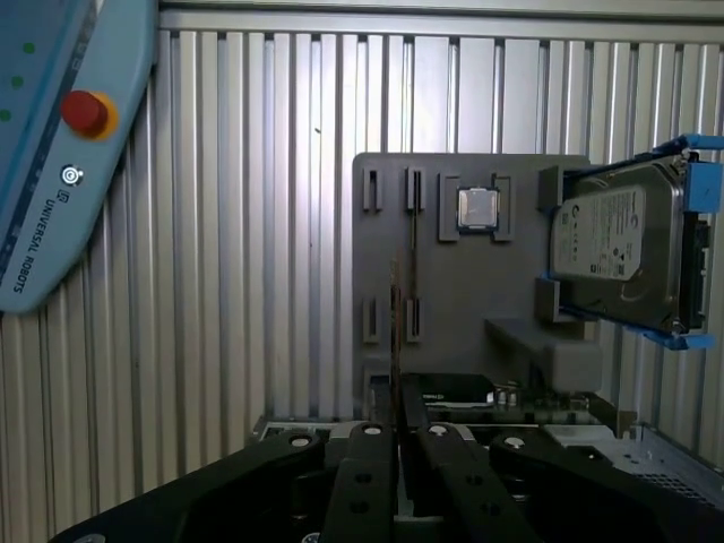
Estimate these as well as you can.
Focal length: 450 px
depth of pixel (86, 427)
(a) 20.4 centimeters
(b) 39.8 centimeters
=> (b)
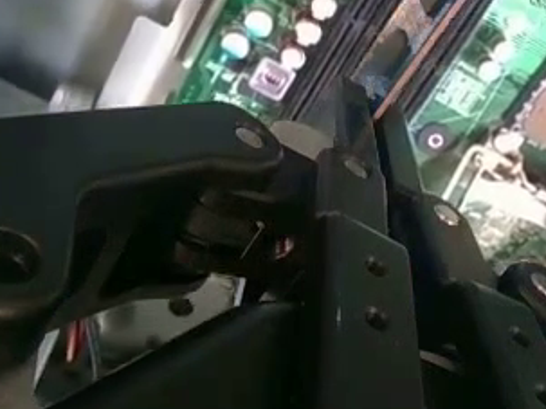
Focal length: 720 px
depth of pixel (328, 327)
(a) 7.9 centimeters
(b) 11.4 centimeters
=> (a)
